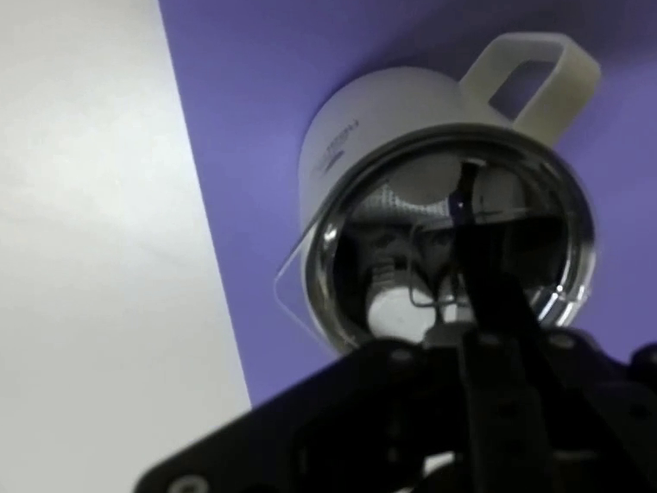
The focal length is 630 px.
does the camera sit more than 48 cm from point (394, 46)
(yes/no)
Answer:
no
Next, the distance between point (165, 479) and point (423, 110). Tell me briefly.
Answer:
Estimated: 12.7 cm.
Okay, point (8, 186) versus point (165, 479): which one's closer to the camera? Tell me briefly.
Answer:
Going with point (165, 479).
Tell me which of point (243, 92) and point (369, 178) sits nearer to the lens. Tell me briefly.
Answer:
Point (369, 178).
